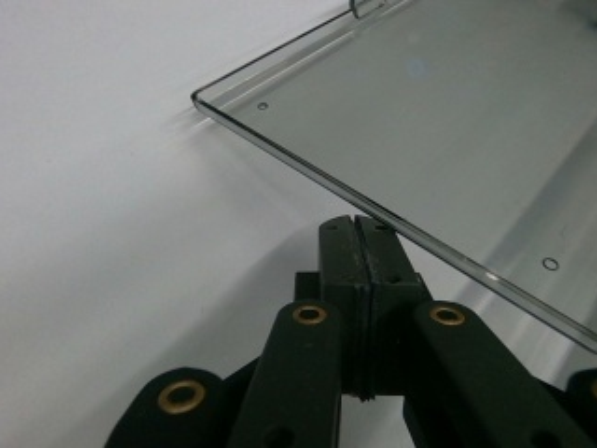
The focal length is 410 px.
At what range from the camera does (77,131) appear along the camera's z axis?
0.133 metres

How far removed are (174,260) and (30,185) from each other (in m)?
0.049

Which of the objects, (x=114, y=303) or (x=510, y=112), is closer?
(x=114, y=303)

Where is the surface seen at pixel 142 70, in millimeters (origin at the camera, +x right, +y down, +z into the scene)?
(-56, -56, 149)

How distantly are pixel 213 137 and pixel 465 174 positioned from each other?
89 mm

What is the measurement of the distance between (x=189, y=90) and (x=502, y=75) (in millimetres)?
130

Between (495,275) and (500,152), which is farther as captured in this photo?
(500,152)

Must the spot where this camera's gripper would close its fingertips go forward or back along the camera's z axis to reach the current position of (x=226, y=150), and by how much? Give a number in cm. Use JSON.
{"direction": "forward", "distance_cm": 2.3}

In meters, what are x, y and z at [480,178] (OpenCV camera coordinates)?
(0.065, -0.016, 0.141)

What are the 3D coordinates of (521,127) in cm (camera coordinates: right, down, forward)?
(8.8, -3.8, 15.6)

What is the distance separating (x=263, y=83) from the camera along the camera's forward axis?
15.2 centimetres

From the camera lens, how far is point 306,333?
0.216ft

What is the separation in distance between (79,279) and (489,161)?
0.455 feet

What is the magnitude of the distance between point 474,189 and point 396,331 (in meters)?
0.082

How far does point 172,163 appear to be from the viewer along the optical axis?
131mm

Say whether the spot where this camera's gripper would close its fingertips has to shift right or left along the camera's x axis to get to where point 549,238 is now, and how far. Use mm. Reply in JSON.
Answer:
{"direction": "right", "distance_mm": 65}

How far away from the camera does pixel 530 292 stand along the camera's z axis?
11.2 cm

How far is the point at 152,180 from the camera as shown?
127mm

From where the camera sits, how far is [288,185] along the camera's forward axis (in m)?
0.131

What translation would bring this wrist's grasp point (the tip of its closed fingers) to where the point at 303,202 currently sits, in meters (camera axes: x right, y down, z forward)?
(-0.013, -0.014, 0.016)

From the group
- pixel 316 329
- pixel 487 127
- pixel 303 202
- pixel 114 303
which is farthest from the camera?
pixel 487 127

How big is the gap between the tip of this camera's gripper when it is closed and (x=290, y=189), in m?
0.031

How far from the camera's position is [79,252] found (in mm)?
114

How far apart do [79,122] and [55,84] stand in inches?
0.77

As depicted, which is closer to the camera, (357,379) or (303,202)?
(357,379)

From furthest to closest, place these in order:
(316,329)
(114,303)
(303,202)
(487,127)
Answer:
(487,127)
(303,202)
(114,303)
(316,329)

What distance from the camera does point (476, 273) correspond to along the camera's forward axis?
117mm
